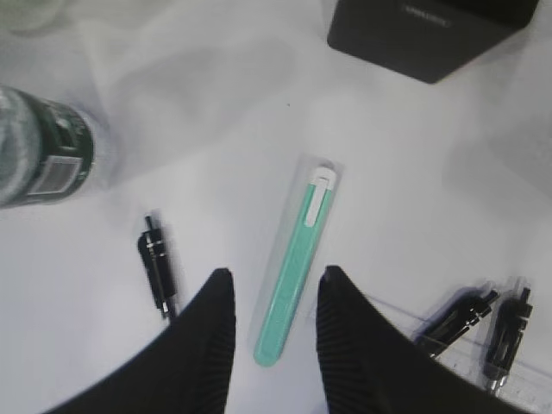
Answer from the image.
Looking down the gripper's axis, the fingertips are behind the knife at x=297, y=266 by 11 cm.
